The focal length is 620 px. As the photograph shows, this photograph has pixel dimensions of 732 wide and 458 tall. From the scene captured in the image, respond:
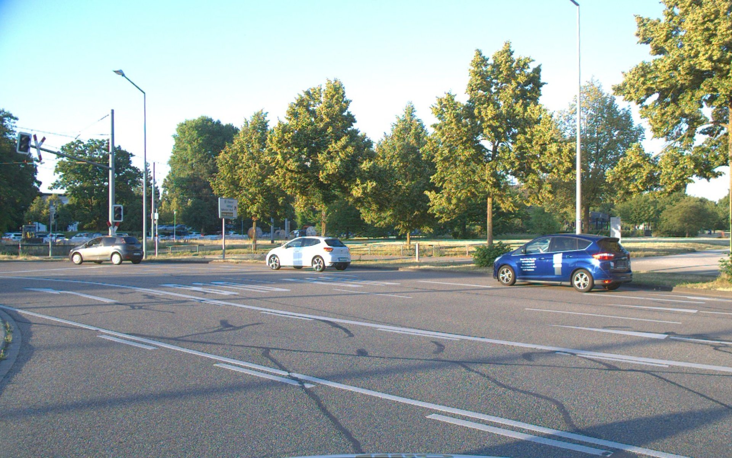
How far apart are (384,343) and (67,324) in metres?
5.37

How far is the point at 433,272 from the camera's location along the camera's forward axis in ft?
85.3

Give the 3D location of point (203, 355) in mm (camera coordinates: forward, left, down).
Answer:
(7662, 2100, 1545)

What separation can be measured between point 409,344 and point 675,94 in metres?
17.3

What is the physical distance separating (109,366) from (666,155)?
19.0 meters

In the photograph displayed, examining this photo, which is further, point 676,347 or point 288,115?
point 288,115

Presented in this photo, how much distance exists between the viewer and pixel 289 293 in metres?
15.8

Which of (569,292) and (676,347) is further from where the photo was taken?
(569,292)

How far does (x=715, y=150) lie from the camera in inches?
806

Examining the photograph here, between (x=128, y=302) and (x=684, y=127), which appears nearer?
(x=128, y=302)

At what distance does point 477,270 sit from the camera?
24.8 meters

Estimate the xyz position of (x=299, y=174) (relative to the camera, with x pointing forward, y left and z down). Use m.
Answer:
(32.28, 3.78, -2.54)

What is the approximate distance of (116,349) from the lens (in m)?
7.95

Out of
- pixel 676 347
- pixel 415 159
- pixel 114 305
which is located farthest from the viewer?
pixel 415 159

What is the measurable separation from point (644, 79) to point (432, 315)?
505 inches

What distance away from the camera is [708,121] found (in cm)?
2113

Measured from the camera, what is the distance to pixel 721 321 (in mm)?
11442

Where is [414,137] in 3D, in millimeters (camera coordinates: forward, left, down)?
(39959, -2790, -5408)

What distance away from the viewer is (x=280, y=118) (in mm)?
31198

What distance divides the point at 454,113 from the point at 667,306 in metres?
12.5

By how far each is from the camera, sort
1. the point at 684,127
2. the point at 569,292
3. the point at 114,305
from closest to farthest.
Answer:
the point at 114,305 → the point at 569,292 → the point at 684,127

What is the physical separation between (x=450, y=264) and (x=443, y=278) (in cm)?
769

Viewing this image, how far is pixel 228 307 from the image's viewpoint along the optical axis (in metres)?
12.6
